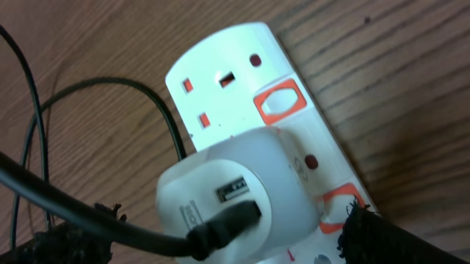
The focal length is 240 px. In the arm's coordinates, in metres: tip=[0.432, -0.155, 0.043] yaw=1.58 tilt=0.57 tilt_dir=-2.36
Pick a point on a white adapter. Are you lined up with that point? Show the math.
White adapter: pixel (235, 194)
Going straight down, the gripper lands at: (268, 186)
Offset right in the picture ≈ 0.004 m
Offset up in the picture ≈ 0.013 m, after correcting for the viewing angle (in raw pixels, the point is below the landing spot)
Picture right, in the arm's axes = (cos(yaw), sin(yaw)) = (cos(1.58), sin(1.58)) = (-0.009, 1.000)
Picture up, in the arm's axes = (-sin(yaw), cos(yaw)) = (-1.000, -0.009)
Move = offset right * picture right + offset up * picture up = 0.004 * (-0.009, 1.000) + 0.013 * (-1.000, -0.009) = (-0.013, 0.004) m
Goal = tip + move = (0.432, -0.155) + (-0.013, 0.004) = (0.419, -0.151) m
Length of the move = sqrt((-0.013)^2 + 0.004^2) = 0.014 m
Lined up (within 0.02 m)? 0.014 < 0.02, so yes
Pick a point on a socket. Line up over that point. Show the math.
Socket: pixel (235, 73)
Going straight down, the gripper lands at: (268, 186)
Offset right in the picture ≈ -0.010 m
Offset up in the picture ≈ 0.063 m
Picture right, in the arm's axes = (cos(yaw), sin(yaw)) = (cos(1.58), sin(1.58)) = (-0.009, 1.000)
Picture up, in the arm's axes = (-sin(yaw), cos(yaw)) = (-1.000, -0.009)
Move = offset right * picture right + offset up * picture up = -0.010 * (-0.009, 1.000) + 0.063 * (-1.000, -0.009) = (-0.063, -0.011) m
Goal = tip + move = (0.432, -0.155) + (-0.063, -0.011) = (0.369, -0.166) m
Length of the move = sqrt((-0.063)^2 + (-0.011)^2) = 0.064 m
Already lined up (within 0.02 m)? 0.064 >= 0.02, so no
